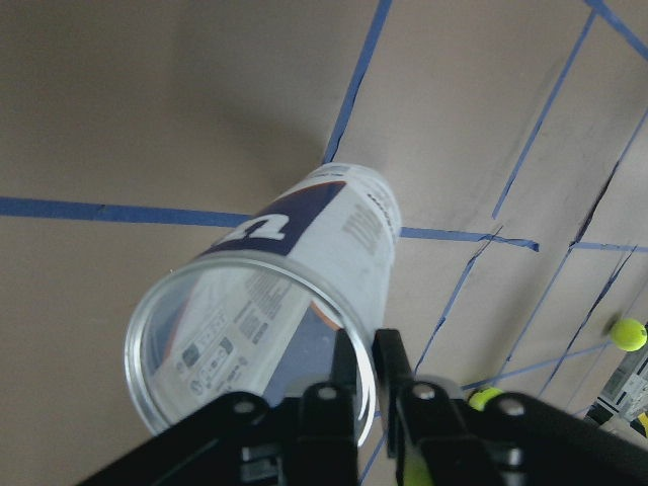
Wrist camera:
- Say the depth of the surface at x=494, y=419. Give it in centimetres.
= 10.6
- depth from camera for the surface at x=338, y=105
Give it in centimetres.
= 29.5
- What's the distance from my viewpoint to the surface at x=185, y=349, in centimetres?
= 18.1
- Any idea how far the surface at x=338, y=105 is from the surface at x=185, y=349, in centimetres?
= 18.0
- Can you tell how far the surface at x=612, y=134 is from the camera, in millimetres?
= 537
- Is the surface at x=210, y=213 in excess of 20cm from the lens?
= yes
